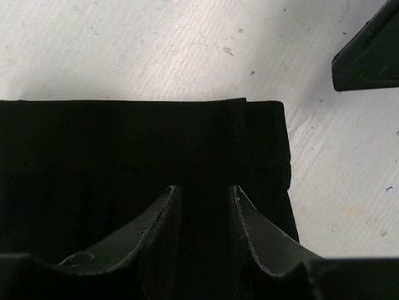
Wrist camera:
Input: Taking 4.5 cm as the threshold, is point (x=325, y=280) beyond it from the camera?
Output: No.
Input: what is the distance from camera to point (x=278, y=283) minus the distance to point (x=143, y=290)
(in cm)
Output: -2.9
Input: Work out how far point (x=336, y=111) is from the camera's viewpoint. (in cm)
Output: 20.5
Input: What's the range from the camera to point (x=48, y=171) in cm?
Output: 18.2
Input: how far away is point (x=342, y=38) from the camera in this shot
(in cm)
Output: 20.0
